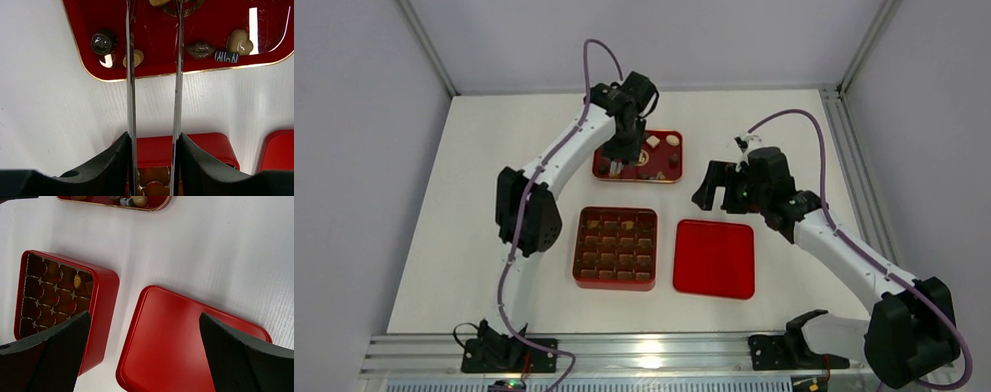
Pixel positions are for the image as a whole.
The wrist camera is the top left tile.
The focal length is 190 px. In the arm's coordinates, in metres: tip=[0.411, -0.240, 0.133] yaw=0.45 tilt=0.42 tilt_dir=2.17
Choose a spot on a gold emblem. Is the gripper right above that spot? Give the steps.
Gold emblem: pixel (192, 3)
Spot straight below the gripper: (160, 87)
Gap right in the image ≈ 0.032 m
Gap up in the image ≈ 0.097 m
Image right, in the arm's axes = (cos(yaw), sin(yaw)) = (cos(0.45), sin(0.45)) = (0.900, 0.435)
Image up, in the arm's axes = (-sin(yaw), cos(yaw)) = (-0.435, 0.900)
Move = gap right * image right + gap up * image up = 0.032 * (0.900, 0.435) + 0.097 * (-0.435, 0.900) = (-0.013, 0.101) m
Target = tip + move = (0.411, -0.240) + (-0.013, 0.101) = (0.398, -0.139) m
Length of the move = sqrt((-0.013)^2 + 0.101^2) = 0.102 m
Lined up (within 0.02 m)? 0.102 >= 0.02, so no
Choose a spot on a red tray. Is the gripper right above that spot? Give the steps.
Red tray: pixel (276, 38)
Spot straight below the gripper: (160, 87)
Gap right in the image ≈ 0.128 m
Gap up in the image ≈ 0.065 m
Image right, in the arm's axes = (cos(yaw), sin(yaw)) = (cos(0.45), sin(0.45)) = (0.900, 0.435)
Image up, in the arm's axes = (-sin(yaw), cos(yaw)) = (-0.435, 0.900)
Move = gap right * image right + gap up * image up = 0.128 * (0.900, 0.435) + 0.065 * (-0.435, 0.900) = (0.087, 0.114) m
Target = tip + move = (0.411, -0.240) + (0.087, 0.114) = (0.498, -0.126) m
Length of the move = sqrt(0.087^2 + 0.114^2) = 0.143 m
Lined up (within 0.02 m)? 0.143 >= 0.02, so no
